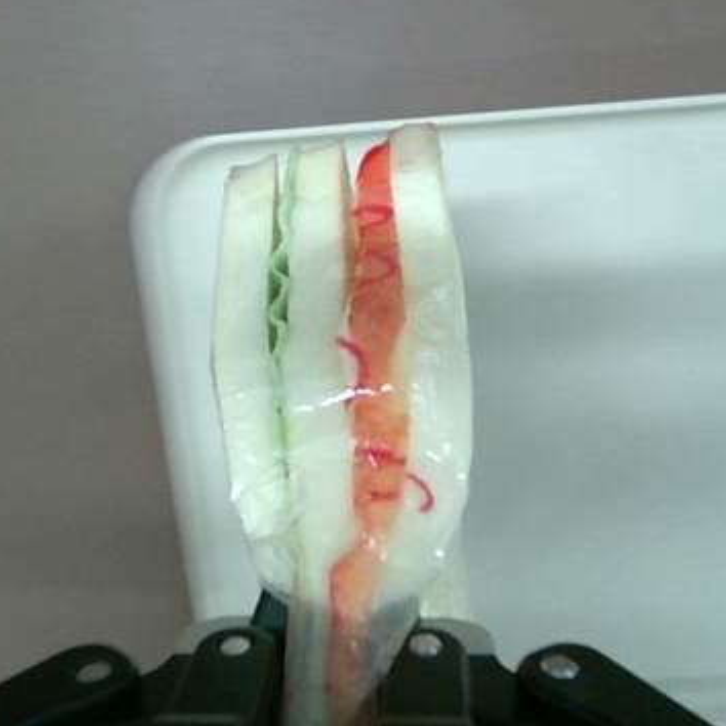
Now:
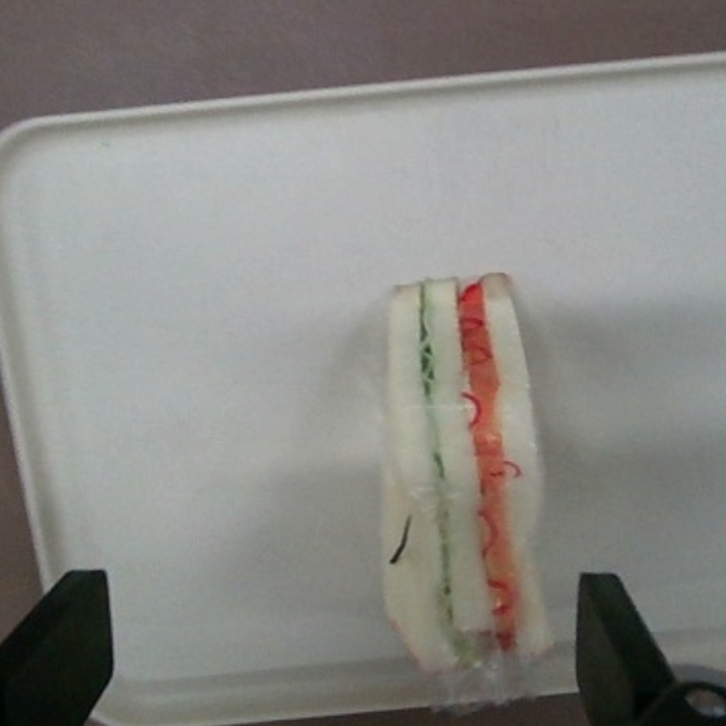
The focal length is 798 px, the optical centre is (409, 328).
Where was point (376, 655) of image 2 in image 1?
hidden
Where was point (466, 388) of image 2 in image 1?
moved
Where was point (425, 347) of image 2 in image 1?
moved
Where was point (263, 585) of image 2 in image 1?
hidden
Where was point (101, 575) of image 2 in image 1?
on the gripper
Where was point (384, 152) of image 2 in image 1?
[569, 175]
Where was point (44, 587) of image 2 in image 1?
[197, 613]
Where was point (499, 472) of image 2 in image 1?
moved
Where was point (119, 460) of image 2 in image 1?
hidden
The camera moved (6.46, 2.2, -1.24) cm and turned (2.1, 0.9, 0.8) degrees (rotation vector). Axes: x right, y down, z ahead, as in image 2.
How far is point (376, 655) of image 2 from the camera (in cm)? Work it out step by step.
Same point in image 1: hidden, so can't triangulate
Depth by eye ~ 35.3 cm
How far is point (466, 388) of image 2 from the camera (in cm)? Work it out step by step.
Same point in image 1: it moved, so can't triangulate
Depth by eye ~ 30.0 cm
